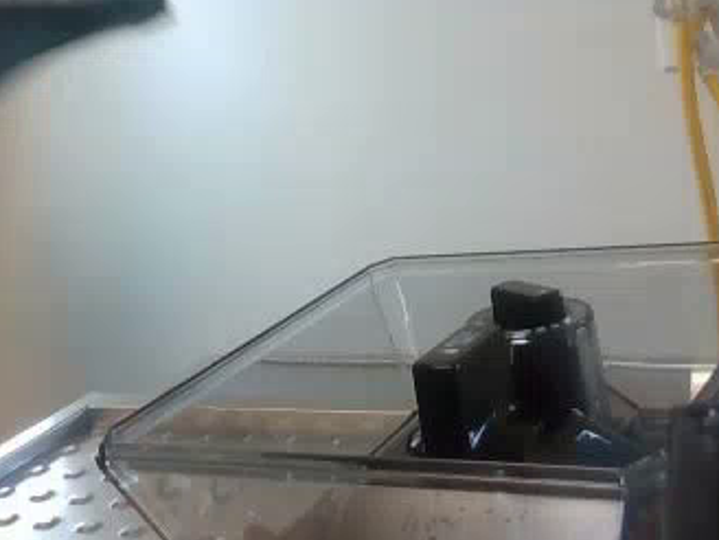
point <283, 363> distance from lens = 39.2 cm.
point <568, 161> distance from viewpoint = 111.4 cm.
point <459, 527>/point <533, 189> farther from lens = Point <533, 189>.
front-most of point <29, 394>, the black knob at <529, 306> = The black knob at <529, 306>.
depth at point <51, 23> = 30.9 cm.
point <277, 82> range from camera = 123.2 cm.
